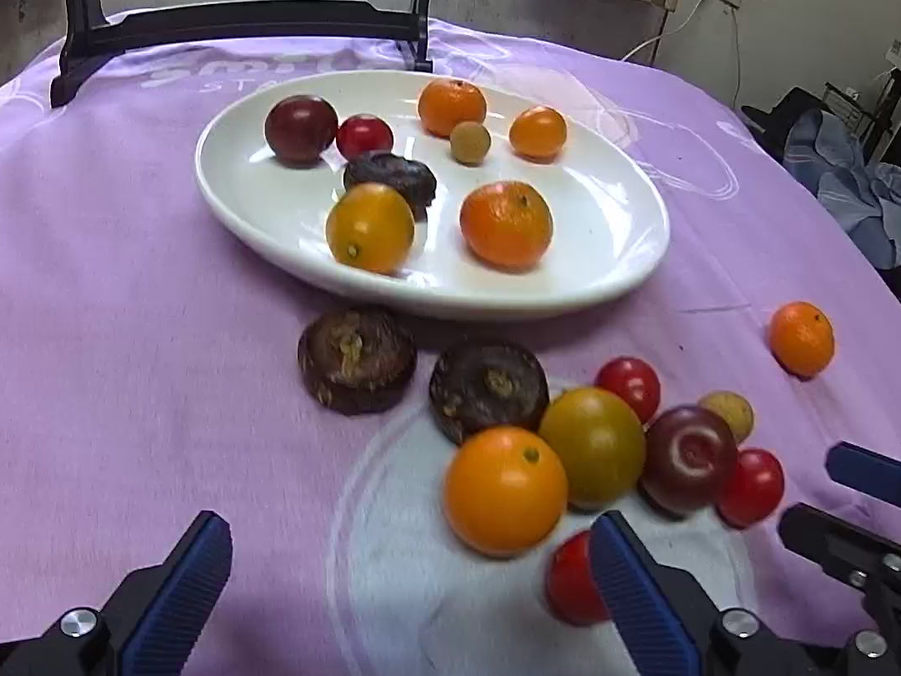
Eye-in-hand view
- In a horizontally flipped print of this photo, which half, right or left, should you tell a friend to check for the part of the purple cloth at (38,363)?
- right
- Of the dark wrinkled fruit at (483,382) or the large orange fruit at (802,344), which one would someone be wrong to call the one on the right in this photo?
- the dark wrinkled fruit
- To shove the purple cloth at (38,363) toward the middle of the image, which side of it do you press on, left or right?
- left
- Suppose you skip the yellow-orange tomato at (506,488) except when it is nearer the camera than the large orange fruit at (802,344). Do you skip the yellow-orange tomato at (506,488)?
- no
